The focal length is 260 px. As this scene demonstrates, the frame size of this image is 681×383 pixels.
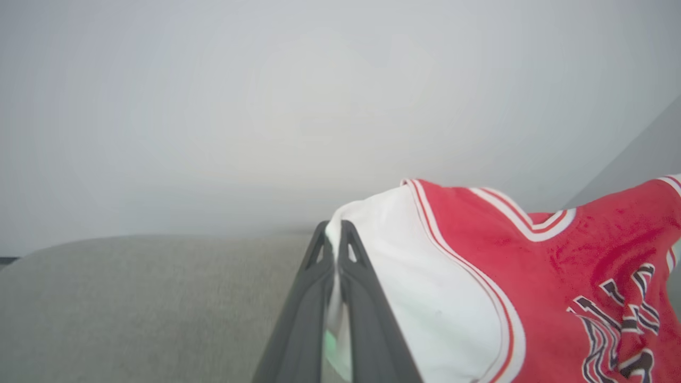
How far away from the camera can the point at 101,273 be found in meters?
0.249

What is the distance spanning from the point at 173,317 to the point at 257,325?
0.245ft

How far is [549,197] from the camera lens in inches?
18.27

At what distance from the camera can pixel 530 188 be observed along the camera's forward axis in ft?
1.485

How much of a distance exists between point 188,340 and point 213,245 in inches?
3.87

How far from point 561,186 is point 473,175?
0.600 feet

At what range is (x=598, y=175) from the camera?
434mm

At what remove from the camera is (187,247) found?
0.283m

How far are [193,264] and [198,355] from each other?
3.54 inches

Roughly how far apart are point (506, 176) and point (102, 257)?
1.840 feet

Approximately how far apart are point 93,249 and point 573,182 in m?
0.706

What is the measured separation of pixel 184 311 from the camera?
0.232 meters

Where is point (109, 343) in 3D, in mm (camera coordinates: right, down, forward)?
(-190, 134, 206)

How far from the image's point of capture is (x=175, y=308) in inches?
9.20

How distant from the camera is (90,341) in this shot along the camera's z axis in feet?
0.671

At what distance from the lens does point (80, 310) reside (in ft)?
0.726

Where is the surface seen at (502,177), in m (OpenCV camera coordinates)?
(0.274, -0.010, 0.433)

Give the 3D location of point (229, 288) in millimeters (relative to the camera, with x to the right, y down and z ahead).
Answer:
(-108, 103, 254)
